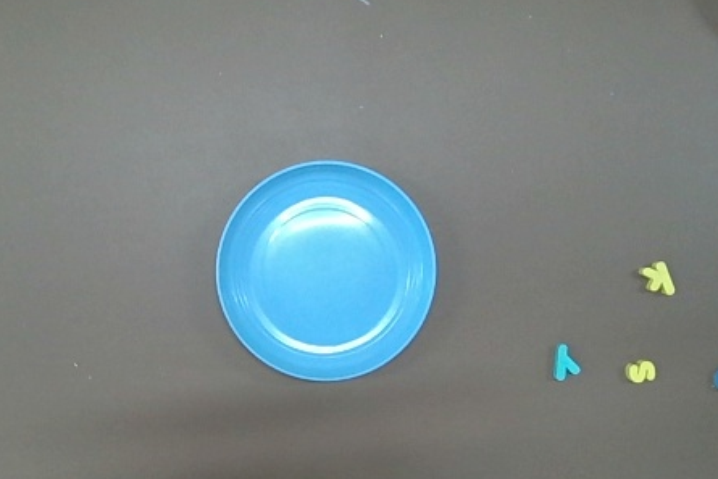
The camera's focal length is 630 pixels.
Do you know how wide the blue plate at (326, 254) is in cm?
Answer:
19.6 centimetres
